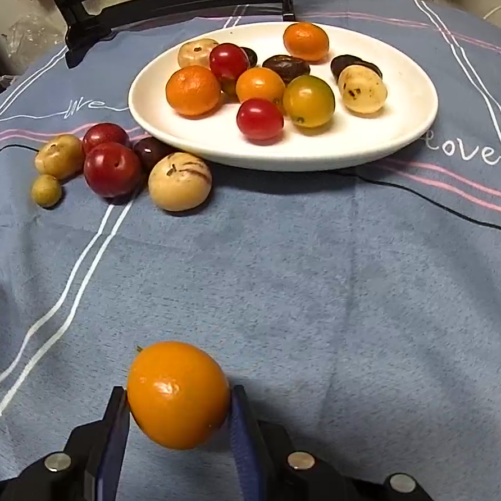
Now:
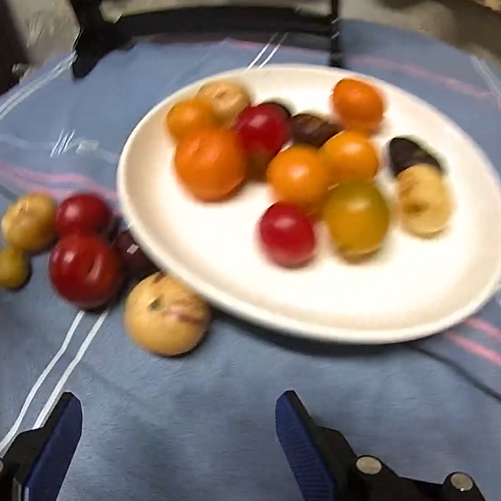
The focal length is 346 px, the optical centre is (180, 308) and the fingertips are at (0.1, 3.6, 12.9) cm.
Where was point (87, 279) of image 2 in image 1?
[116, 169]
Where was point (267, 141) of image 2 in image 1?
[234, 68]
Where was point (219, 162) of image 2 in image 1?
[201, 87]
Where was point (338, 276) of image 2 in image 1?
[303, 142]
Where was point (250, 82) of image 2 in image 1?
[218, 39]
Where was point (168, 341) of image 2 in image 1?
[184, 193]
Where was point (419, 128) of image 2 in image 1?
[358, 49]
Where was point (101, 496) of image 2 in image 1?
[143, 327]
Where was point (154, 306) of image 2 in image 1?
[170, 172]
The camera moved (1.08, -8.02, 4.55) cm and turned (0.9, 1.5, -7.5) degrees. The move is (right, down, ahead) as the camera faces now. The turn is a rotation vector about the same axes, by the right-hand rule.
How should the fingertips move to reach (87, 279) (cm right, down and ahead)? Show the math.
Same point in image 1: (116, 169)
Lens distortion: too large to triangulate
Depth ≈ 17.1 cm
Right of the camera = (x - centre x) · depth / focal length = (87 - 180) · 17.1 / 346 = -4.6 cm
Down from the camera = (y - centre y) · depth / focal length = (279 - 308) · 17.1 / 346 = -1.4 cm
From the fingertips = (right, down, depth) - fingertips = (-4.6, -1.4, 17.1) - (0.1, 3.6, 12.9) = (-4.7, -5.0, 4.2) cm
Between the fingers? no
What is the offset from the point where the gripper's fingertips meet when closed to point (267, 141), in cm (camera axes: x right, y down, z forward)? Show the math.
Same point in image 1: (234, 68)
Lens distortion: too large to triangulate
Depth ≈ 16.9 cm
Right of the camera ≈ 4.7 cm
Down from the camera ≈ -9.2 cm
From the fingertips = (right, down, depth) - fingertips = (4.7, -9.2, 16.9) - (0.1, 3.6, 12.9) = (4.6, -12.8, 4.0) cm
Between the fingers? no
